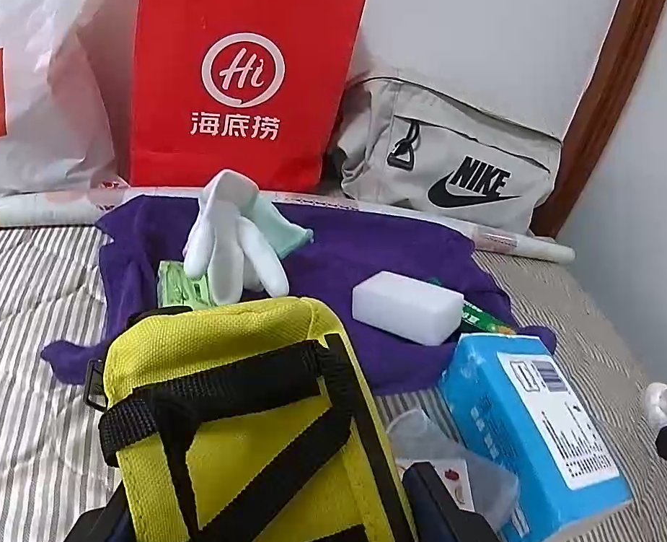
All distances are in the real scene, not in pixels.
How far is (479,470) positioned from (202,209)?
0.245 metres

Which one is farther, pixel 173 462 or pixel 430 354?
pixel 430 354

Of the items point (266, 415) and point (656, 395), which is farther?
point (656, 395)

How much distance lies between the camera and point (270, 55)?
42.4cm

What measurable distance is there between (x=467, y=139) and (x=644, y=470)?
1.410 ft

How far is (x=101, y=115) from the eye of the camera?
0.412m

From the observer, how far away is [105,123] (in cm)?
42.4

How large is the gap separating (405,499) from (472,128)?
529 millimetres

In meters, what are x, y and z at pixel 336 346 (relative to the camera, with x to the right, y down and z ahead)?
(0.001, 0.019, 0.115)

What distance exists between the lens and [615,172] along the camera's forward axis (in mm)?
669

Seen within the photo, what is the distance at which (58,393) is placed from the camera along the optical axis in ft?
0.800

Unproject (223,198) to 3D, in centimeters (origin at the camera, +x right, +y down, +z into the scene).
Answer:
(-7.1, -5.0, 28.9)

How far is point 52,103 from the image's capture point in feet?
1.089

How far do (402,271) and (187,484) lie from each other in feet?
1.293

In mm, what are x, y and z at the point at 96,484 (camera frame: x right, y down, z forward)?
(-133, 117, 203)

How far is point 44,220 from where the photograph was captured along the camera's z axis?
0.371m

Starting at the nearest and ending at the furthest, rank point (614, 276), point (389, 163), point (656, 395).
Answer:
point (656, 395) → point (389, 163) → point (614, 276)

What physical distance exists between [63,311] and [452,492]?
1.037 feet

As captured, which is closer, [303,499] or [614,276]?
[303,499]

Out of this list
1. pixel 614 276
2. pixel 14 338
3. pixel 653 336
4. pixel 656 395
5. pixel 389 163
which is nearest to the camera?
pixel 656 395

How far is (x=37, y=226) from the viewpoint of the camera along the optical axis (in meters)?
0.384

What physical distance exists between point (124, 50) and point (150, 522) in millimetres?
482

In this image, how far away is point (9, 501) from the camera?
175 millimetres
